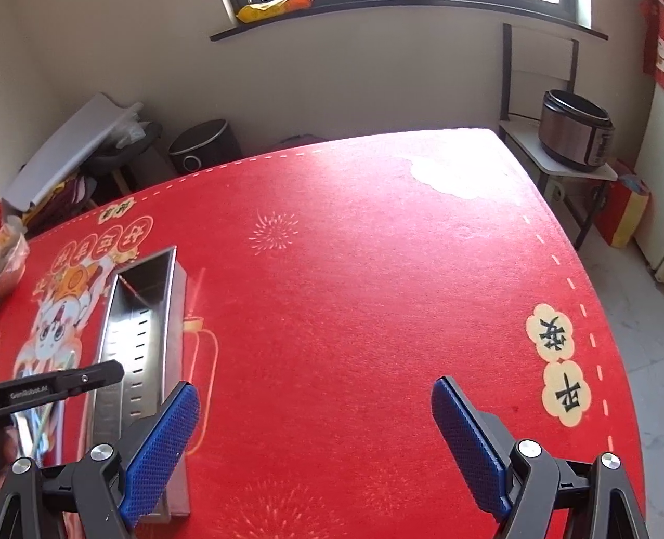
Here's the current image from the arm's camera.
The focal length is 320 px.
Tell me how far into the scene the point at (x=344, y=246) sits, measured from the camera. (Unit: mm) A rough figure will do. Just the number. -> 335
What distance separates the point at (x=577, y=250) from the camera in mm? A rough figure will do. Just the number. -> 1118
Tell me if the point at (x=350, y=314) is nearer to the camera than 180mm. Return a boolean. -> False
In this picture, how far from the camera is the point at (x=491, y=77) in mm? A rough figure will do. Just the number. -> 956
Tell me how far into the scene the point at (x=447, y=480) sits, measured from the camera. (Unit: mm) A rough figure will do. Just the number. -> 177
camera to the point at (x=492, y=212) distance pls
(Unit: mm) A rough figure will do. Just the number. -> 331
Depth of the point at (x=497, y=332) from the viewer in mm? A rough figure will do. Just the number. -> 243
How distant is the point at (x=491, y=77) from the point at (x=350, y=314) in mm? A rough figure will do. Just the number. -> 1193
